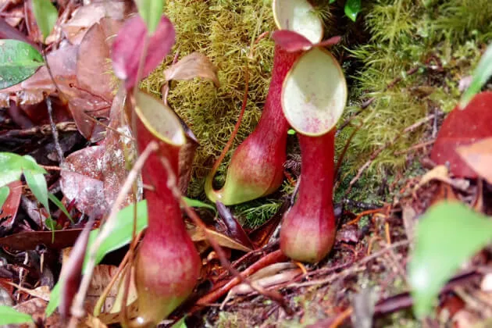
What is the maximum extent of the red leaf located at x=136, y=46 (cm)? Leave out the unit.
3.3

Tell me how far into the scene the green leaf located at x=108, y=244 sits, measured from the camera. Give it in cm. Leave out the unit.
33.7

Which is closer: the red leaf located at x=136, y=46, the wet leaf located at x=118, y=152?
red leaf

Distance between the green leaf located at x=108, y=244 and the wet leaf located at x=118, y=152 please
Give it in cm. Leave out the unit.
11.0

